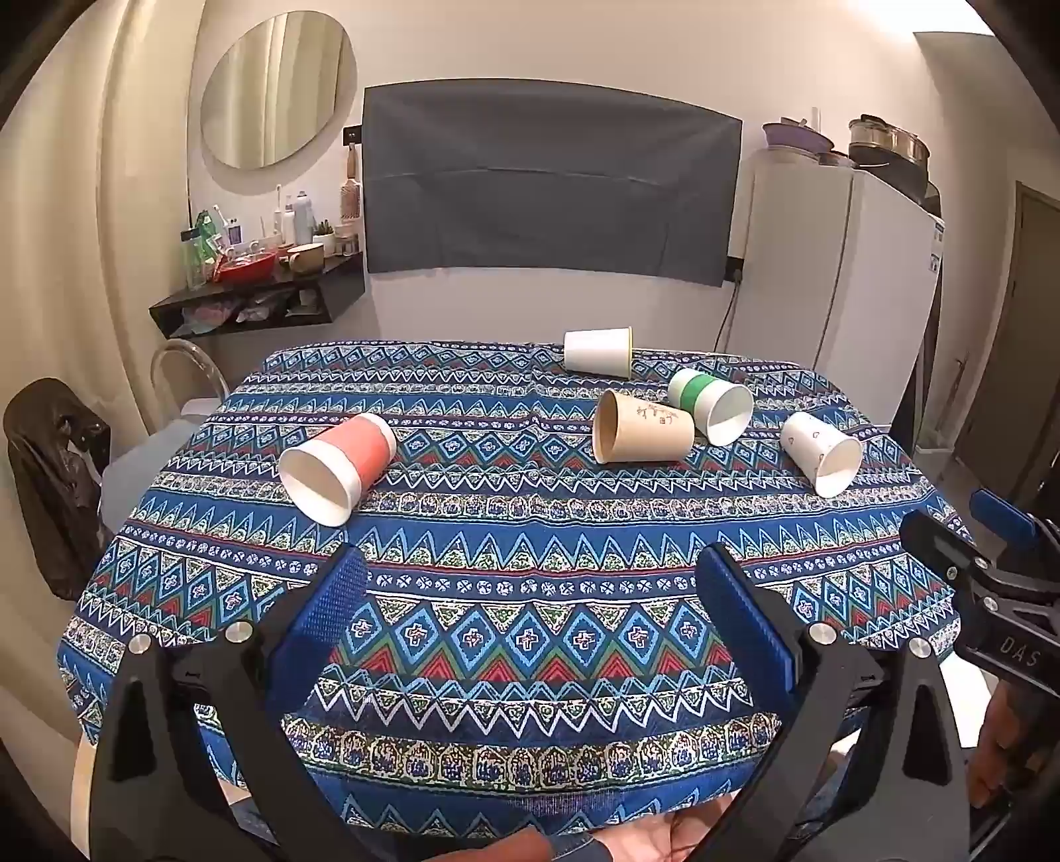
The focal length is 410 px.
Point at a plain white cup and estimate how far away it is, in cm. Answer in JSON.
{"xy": [599, 350], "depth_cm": 53.0}
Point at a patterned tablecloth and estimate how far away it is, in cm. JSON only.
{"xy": [531, 571], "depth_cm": 28.2}
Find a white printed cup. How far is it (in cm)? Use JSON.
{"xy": [823, 449], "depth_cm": 33.9}
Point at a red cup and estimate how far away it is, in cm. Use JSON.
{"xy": [339, 465], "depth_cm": 28.1}
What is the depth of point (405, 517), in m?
0.321
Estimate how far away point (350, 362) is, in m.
0.563
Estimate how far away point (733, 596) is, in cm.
8.6
